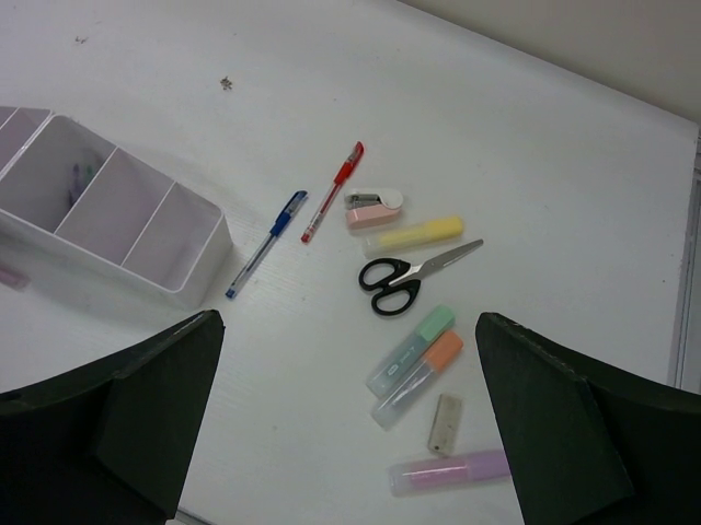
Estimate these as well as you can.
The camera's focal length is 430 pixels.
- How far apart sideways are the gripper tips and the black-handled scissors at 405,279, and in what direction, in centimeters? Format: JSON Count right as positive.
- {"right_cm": 6.2}
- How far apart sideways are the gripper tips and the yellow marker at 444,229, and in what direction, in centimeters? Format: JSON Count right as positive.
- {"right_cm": 10.7}
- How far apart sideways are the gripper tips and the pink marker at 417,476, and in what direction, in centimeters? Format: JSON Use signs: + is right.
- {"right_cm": 6.6}
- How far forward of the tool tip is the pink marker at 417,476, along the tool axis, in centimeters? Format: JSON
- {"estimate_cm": 3.0}
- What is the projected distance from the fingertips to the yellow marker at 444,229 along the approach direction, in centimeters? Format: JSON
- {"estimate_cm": 26.4}
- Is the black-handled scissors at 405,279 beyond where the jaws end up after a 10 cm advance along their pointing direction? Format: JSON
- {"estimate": true}
